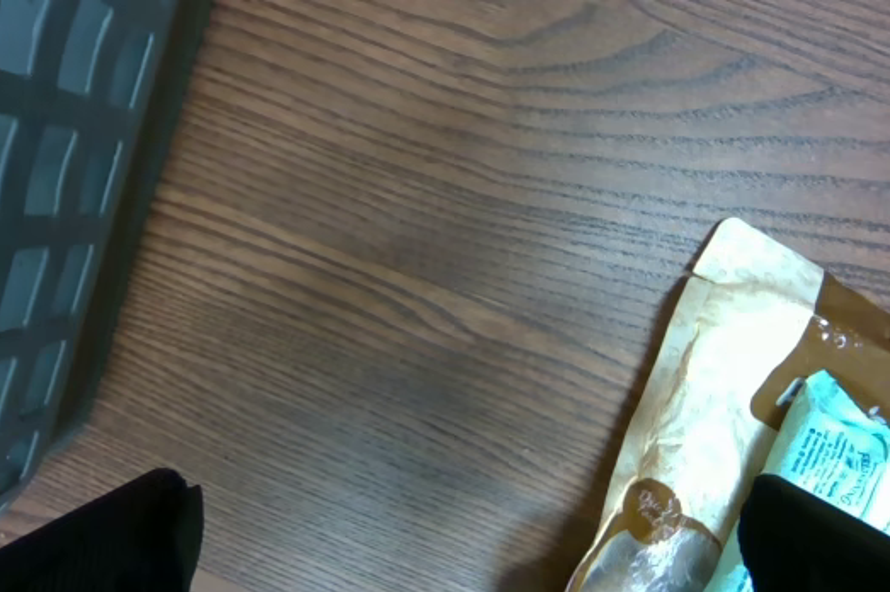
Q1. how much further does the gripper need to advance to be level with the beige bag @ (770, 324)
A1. The forward distance from the fingertips along the gripper's axis to the beige bag is 0.106 meters.

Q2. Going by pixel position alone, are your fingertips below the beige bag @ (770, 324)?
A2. Yes.

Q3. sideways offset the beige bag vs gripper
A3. The lateral move that lines the hand up with the beige bag is 0.114 meters to the right.

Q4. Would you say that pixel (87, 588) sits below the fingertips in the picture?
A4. Yes.

